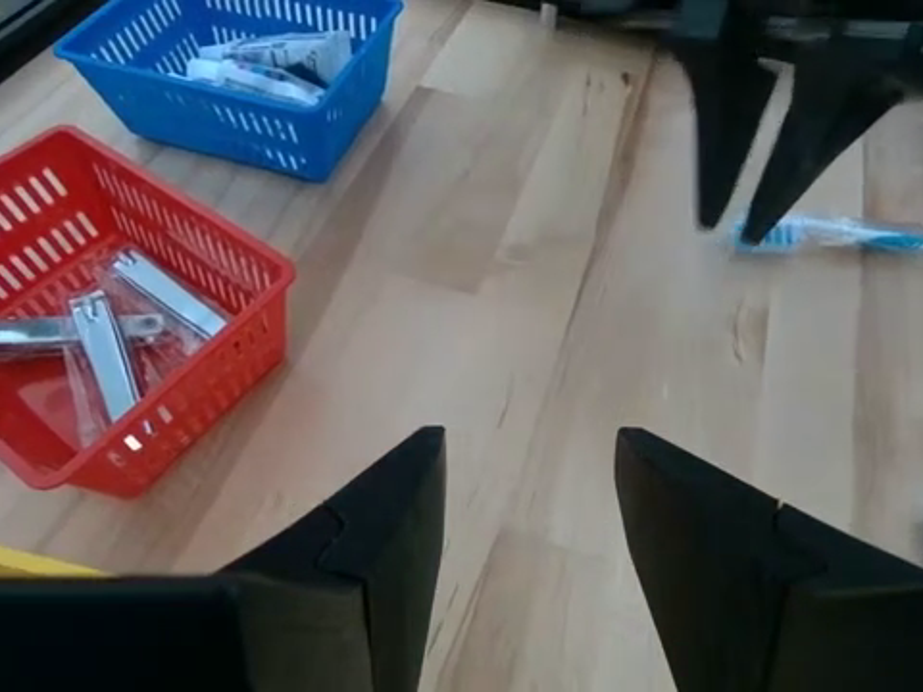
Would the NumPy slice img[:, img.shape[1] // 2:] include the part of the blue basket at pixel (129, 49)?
No.

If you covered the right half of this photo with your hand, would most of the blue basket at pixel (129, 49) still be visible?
Yes.

